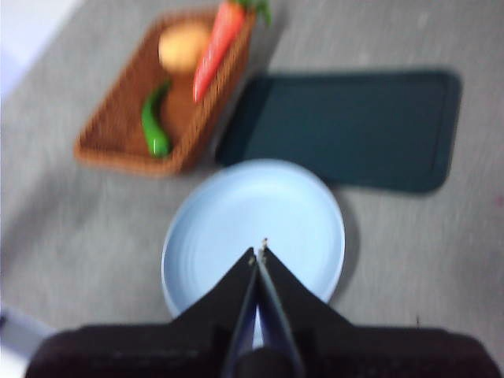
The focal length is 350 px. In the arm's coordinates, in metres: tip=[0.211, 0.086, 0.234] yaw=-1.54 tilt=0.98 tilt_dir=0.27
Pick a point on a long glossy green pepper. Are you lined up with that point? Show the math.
Long glossy green pepper: at (156, 138)
Spot straight below the gripper: (343, 358)
Error right in the image ≈ -0.212 m
Error up in the image ≈ 0.270 m
Image right, in the arm's axes = (cos(yaw), sin(yaw)) = (cos(-1.54), sin(-1.54)) = (0.031, -1.000)
Image up, in the arm's axes = (-sin(yaw), cos(yaw)) = (1.000, 0.031)
Move = error right · image right + error up · image up = -0.212 · (0.031, -1.000) + 0.270 · (1.000, 0.031) = (0.263, 0.220) m
Goal = tip + move = (0.211, 0.086) + (0.263, 0.220) = (0.474, 0.306) m
Distance to move = √(0.263² + 0.220²) = 0.343 m
Lined up (within 0.02 m)? 0.343 ≥ 0.02, so no
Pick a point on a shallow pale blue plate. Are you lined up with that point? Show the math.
Shallow pale blue plate: at (256, 200)
Spot straight below the gripper: (343, 358)
Error right in the image ≈ -0.080 m
Error up in the image ≈ 0.168 m
Image right, in the arm's axes = (cos(yaw), sin(yaw)) = (cos(-1.54), sin(-1.54)) = (0.031, -1.000)
Image up, in the arm's axes = (-sin(yaw), cos(yaw)) = (1.000, 0.031)
Move = error right · image right + error up · image up = -0.080 · (0.031, -1.000) + 0.168 · (1.000, 0.031) = (0.166, 0.085) m
Goal = tip + move = (0.211, 0.086) + (0.166, 0.085) = (0.377, 0.171) m
Distance to move = √(0.166² + 0.085²) = 0.186 m
Lined up (within 0.02 m)? 0.186 ≥ 0.02, so no
